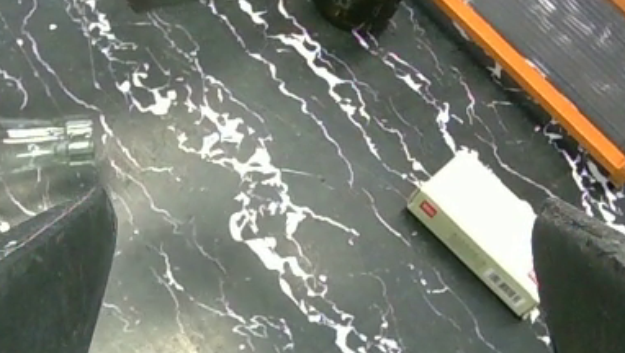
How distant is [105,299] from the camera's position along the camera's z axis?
1.460 ft

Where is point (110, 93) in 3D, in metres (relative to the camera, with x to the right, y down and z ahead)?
(-0.146, -0.060, 0.512)

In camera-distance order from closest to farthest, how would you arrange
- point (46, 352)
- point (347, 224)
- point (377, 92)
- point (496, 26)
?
point (46, 352)
point (347, 224)
point (377, 92)
point (496, 26)

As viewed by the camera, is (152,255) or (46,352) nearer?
(46,352)

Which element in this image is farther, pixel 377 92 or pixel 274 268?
pixel 377 92

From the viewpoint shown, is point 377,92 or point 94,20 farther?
point 377,92

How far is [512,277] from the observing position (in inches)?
19.12

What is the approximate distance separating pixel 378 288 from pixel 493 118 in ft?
0.630

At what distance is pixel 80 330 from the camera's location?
135 millimetres

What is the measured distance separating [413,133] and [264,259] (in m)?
0.165

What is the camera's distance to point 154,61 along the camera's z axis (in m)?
0.534

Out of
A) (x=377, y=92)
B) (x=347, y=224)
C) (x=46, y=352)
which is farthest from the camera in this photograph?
(x=377, y=92)

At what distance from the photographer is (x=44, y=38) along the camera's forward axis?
52.0cm

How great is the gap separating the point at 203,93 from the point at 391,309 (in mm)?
209

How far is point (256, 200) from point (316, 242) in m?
0.052

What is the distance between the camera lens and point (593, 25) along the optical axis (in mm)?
673

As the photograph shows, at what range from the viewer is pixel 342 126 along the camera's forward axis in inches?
21.60

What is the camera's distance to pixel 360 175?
1.746 feet

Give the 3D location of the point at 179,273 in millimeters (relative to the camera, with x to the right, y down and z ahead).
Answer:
(-86, 62, 464)

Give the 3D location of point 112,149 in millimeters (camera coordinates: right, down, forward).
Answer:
(-139, -19, 493)

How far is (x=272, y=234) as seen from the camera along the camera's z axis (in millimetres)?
492

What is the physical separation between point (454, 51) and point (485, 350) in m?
0.261

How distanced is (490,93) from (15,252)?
0.540 metres
